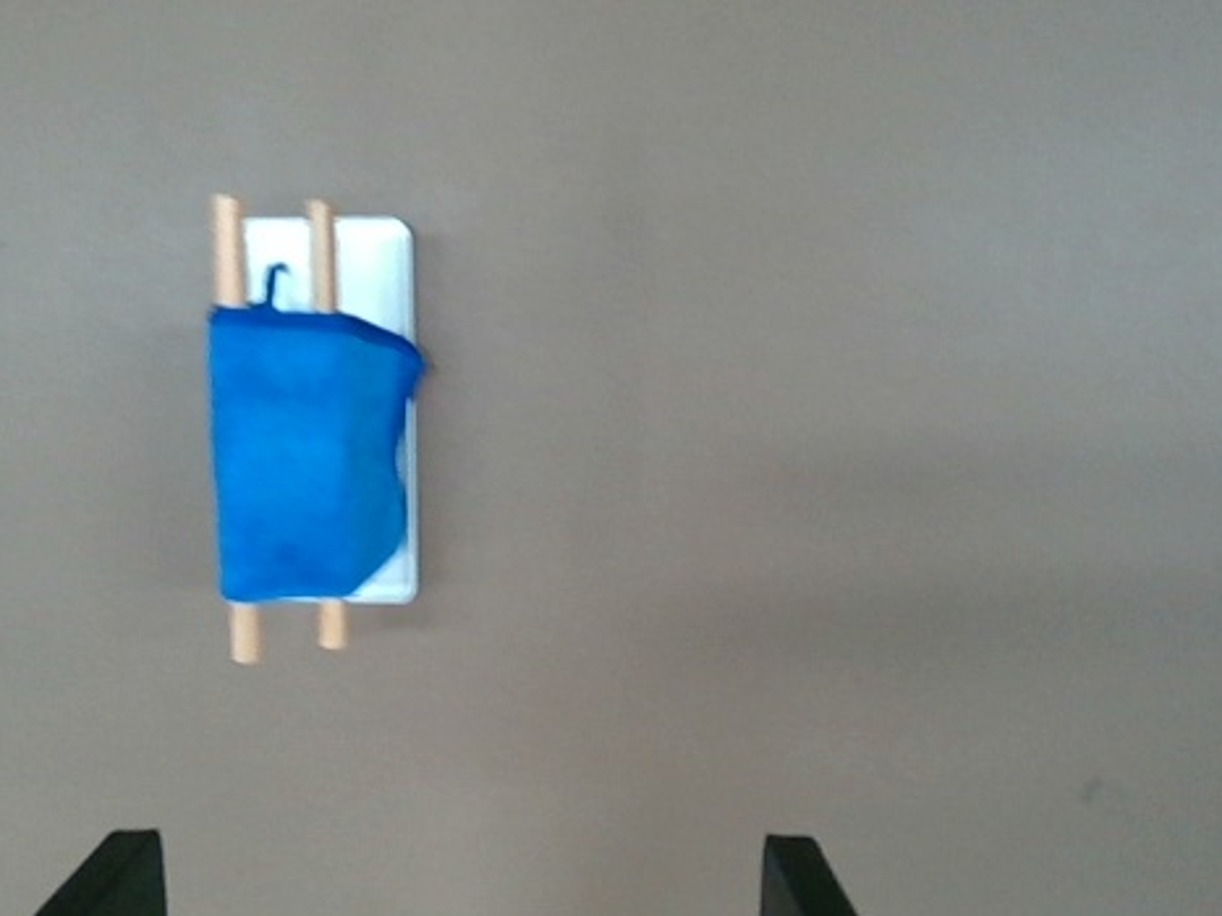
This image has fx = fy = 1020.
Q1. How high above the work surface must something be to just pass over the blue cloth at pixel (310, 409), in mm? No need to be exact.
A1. 133 mm.

